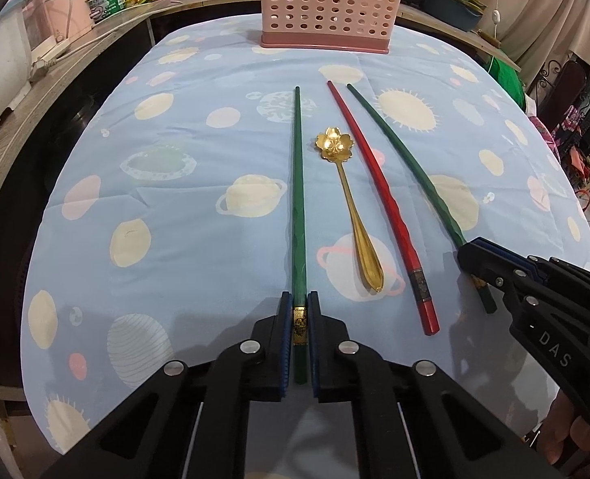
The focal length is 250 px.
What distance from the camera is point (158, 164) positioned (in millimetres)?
166

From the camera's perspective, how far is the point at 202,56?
0.818 ft

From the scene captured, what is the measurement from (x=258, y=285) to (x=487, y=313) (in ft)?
0.495

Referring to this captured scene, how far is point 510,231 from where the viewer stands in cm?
15.3

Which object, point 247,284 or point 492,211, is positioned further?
point 492,211

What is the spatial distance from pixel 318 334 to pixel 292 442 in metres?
0.070

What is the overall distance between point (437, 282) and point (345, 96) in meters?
0.184

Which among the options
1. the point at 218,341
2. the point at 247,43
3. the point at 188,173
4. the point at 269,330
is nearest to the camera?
the point at 269,330

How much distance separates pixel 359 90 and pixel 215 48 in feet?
0.717

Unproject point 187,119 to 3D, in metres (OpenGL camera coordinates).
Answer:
(-0.096, 0.106, -0.188)

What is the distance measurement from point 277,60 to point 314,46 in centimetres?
6.8

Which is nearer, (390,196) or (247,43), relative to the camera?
(390,196)

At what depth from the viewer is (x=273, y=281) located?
134mm

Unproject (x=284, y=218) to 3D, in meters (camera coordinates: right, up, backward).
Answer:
(-0.007, 0.013, -0.150)

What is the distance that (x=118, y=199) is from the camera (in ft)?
0.497

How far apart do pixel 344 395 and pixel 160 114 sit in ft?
0.834

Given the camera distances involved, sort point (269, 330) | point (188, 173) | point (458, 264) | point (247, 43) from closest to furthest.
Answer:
point (269, 330)
point (458, 264)
point (188, 173)
point (247, 43)

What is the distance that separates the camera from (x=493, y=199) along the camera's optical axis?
0.165 meters

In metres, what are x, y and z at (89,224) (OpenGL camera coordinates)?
(-0.157, 0.011, -0.142)

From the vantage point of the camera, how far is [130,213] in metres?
0.147

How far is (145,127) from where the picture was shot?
0.184 m

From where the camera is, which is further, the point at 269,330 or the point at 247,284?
the point at 247,284

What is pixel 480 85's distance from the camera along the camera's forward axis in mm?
268
